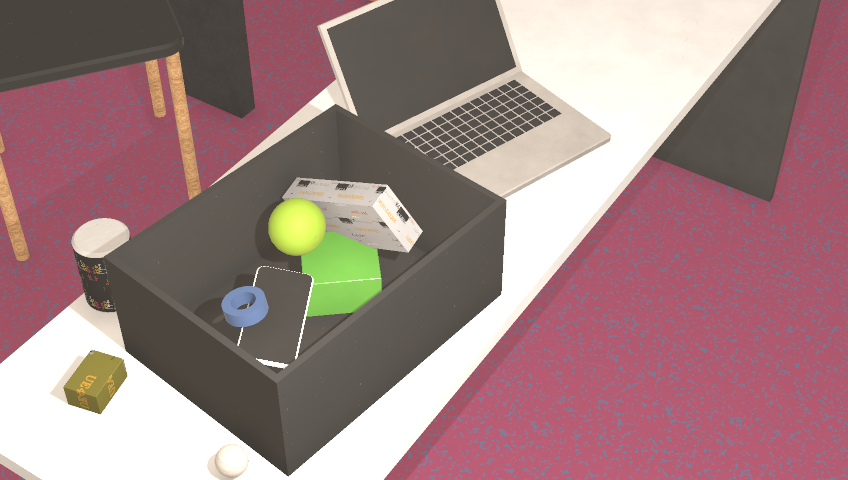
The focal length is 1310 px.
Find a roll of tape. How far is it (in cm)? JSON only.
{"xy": [248, 314], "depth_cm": 159.3}
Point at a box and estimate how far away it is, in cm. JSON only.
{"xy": [341, 275], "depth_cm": 169.9}
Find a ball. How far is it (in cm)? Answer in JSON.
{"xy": [231, 460], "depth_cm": 151.8}
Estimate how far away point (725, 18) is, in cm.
223.8
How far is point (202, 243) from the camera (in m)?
1.692
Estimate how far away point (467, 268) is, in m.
1.650
